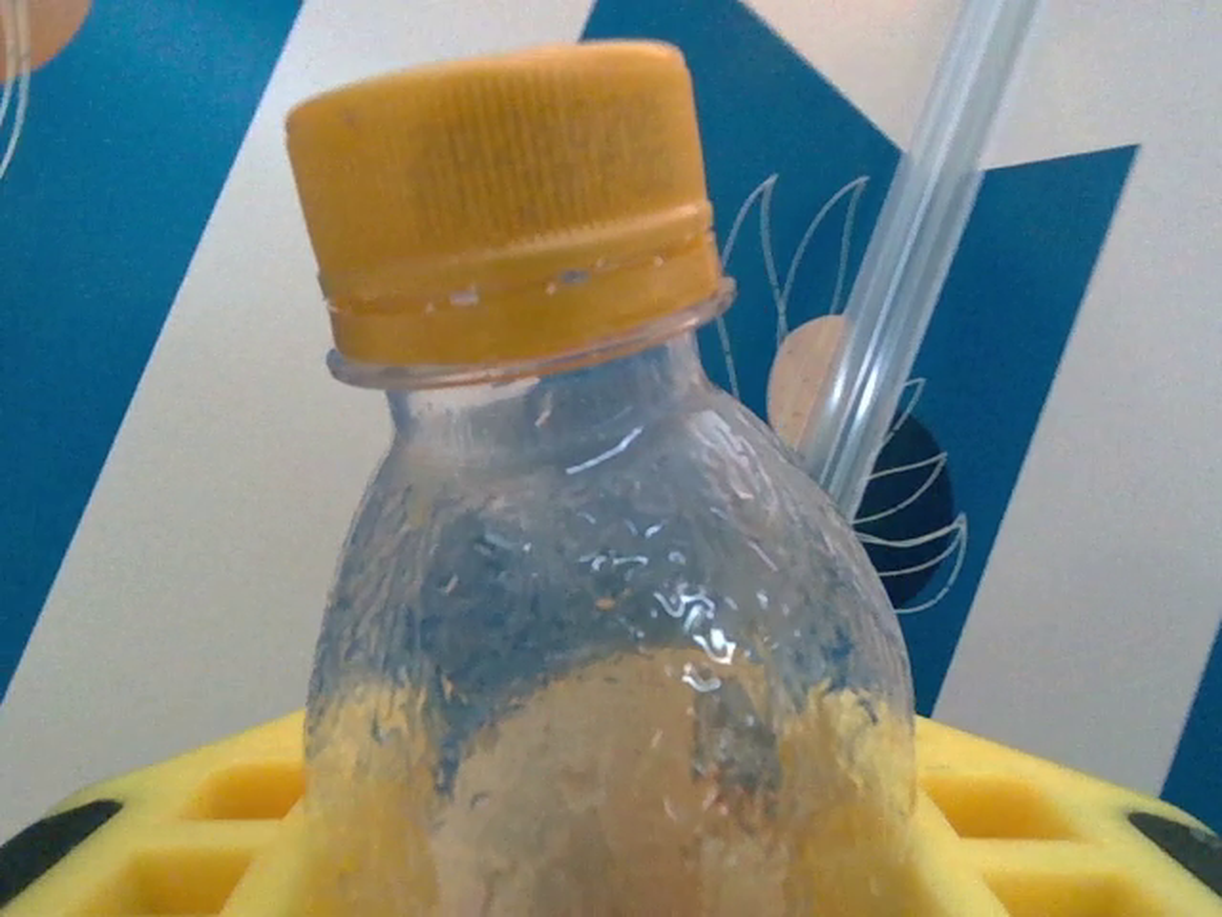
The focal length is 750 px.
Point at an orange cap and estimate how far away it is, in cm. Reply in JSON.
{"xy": [506, 209], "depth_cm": 5.9}
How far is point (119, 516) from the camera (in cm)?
32.8
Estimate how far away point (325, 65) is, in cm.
34.4
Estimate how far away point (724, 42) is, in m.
0.45
